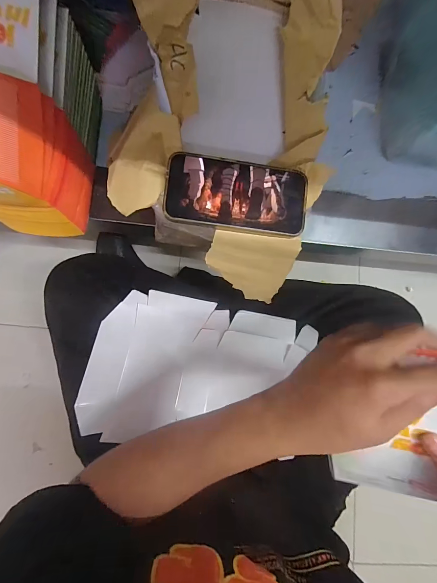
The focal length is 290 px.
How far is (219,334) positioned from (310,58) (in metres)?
0.394

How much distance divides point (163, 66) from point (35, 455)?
0.658 m

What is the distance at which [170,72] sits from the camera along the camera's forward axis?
33.9cm

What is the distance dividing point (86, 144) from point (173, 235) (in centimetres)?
17.1

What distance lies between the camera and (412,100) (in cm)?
47.5

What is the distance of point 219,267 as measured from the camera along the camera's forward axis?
0.376m

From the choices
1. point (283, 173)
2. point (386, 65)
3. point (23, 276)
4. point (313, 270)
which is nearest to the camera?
point (283, 173)

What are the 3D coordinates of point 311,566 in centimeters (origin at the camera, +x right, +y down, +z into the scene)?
(9.0, 26.7, 28.0)

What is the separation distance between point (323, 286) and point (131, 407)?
0.346 metres

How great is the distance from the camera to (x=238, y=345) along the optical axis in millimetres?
466

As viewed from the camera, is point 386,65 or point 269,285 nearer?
point 269,285

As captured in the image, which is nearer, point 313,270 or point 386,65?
point 386,65

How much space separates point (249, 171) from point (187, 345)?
0.258 metres

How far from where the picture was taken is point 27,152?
28.1 centimetres

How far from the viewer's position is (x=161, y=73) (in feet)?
1.110

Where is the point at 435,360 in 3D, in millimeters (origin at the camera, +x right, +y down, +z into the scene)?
(143, 46, 190)

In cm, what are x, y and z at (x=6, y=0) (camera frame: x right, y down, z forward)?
(-19.7, -27.1, 26.8)

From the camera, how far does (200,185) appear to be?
31.9cm

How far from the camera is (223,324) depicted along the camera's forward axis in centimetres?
46.5

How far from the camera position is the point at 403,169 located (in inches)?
19.25

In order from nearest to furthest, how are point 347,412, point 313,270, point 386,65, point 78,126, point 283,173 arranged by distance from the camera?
point 347,412
point 283,173
point 78,126
point 386,65
point 313,270

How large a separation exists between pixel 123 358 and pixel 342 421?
0.935 ft

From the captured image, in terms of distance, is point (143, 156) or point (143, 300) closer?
point (143, 156)
